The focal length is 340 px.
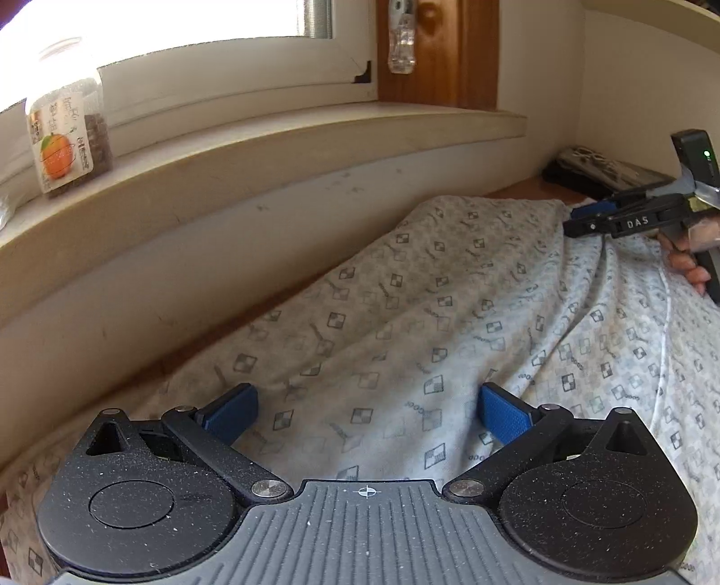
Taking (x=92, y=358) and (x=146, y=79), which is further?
(x=146, y=79)

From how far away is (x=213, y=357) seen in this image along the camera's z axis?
0.151m

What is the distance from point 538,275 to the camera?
0.226 m

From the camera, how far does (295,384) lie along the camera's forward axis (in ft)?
0.499

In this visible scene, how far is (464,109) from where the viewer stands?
0.877 ft

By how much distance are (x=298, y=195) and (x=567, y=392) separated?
19.8 centimetres

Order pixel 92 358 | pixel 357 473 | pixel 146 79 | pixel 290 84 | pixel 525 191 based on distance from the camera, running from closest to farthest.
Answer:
pixel 357 473
pixel 92 358
pixel 146 79
pixel 290 84
pixel 525 191

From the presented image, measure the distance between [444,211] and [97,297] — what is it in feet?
0.861

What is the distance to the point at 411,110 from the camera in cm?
22.7

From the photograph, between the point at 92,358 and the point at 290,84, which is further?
the point at 290,84

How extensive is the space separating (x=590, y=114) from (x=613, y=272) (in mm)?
712

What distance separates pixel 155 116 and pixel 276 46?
0.123 m

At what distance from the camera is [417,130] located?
0.203m

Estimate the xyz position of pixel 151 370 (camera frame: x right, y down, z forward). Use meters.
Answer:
(-0.130, 0.038, 0.169)

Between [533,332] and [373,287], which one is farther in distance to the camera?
[373,287]

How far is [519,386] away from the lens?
14.7 cm

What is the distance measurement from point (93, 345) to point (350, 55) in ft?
1.117

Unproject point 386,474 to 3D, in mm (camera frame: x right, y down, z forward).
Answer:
(7, 66, 120)

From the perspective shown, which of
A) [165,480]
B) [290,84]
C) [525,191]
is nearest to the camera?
[165,480]

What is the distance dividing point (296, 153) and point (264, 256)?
0.079 metres

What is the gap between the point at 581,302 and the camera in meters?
0.201

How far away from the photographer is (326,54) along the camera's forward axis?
0.259 meters

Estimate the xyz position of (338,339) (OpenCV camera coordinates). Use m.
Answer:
(-0.015, 0.017, 0.179)
